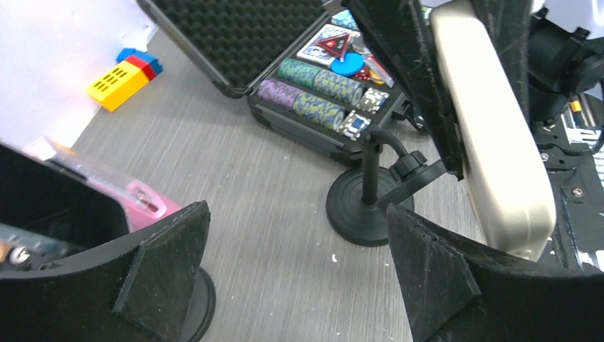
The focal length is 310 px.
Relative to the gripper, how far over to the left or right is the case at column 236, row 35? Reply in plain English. 0.104 metres to the left, approximately.
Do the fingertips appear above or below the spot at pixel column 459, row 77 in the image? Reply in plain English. The fingertips appear below the spot at pixel column 459, row 77 in the image.
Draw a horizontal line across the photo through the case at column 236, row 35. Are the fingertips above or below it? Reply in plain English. In the photo, the fingertips are below the case at column 236, row 35.
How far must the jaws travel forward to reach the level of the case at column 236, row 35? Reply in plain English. Estimated 0.416 metres.
